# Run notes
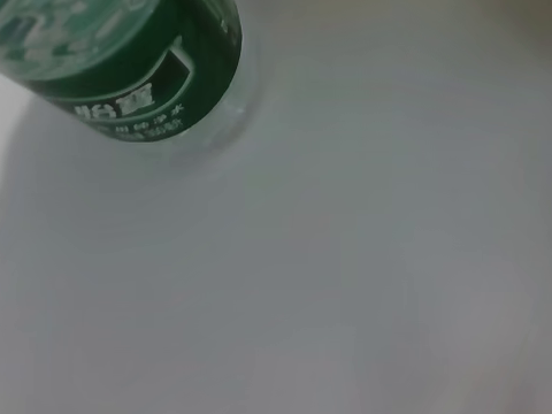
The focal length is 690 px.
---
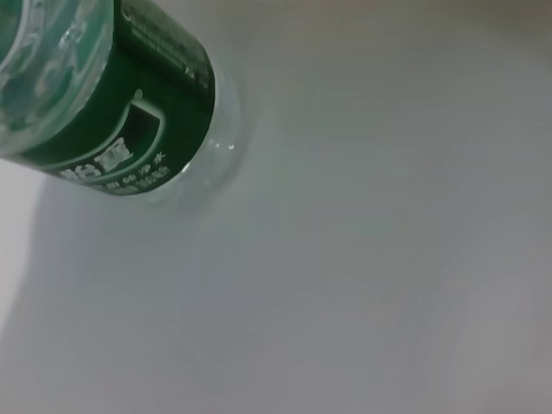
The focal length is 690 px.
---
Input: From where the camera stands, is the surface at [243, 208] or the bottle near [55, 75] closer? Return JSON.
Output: {"value": "bottle near [55, 75]"}
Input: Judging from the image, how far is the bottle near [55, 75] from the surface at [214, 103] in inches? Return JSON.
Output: {"value_in": 2.6}
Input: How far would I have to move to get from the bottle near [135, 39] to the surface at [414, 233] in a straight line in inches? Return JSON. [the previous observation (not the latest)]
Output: {"value_in": 4.0}
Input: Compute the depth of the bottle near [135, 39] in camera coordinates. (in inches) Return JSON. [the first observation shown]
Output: {"value_in": 6.1}
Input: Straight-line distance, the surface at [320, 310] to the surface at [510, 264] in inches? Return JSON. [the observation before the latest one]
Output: {"value_in": 2.2}
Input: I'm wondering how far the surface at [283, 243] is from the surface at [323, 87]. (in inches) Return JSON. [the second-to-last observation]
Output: {"value_in": 2.1}
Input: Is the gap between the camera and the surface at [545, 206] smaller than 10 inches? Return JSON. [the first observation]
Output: {"value": true}
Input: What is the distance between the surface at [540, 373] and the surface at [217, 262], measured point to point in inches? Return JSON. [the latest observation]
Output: {"value_in": 4.1}
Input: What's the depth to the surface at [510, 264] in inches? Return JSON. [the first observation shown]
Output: {"value_in": 8.0}
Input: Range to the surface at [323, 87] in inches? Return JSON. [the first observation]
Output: {"value_in": 8.9}
